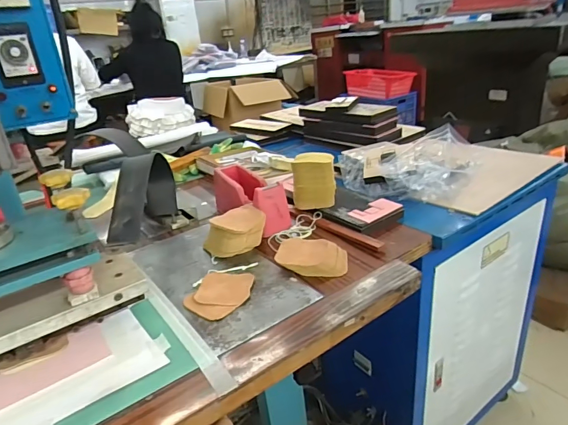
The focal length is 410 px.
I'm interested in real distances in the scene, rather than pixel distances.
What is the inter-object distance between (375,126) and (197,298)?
702 mm

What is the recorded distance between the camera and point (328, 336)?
52.5 centimetres

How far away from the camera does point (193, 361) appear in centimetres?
49.0

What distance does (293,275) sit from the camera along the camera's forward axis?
64.0 centimetres

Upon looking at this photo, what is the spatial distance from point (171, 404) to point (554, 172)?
89.1 centimetres

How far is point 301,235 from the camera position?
29.63 inches

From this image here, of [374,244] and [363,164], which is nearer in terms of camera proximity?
[374,244]

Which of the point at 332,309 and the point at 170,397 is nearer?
the point at 170,397

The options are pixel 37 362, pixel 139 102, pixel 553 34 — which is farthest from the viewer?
pixel 139 102

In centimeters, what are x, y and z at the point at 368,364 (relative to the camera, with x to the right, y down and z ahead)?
(19.9, 36.0, 96.8)

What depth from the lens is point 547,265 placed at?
1728mm

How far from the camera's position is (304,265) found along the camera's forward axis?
627 mm

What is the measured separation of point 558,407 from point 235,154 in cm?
126.8

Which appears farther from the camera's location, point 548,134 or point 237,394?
point 548,134

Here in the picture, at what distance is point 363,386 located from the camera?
1003 millimetres

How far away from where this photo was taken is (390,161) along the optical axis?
0.835 m

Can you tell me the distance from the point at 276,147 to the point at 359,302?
89.2cm

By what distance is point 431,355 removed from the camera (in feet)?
2.759

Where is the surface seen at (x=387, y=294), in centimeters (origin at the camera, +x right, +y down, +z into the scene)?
(14.7, 11.7, 58.4)

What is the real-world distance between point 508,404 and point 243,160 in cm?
110.0

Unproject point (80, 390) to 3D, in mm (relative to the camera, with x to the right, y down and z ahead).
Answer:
(-232, 202, 467)

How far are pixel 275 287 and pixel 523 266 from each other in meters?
0.709

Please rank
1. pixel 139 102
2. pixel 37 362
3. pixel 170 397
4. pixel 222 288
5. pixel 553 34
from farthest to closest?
1. pixel 139 102
2. pixel 553 34
3. pixel 222 288
4. pixel 37 362
5. pixel 170 397
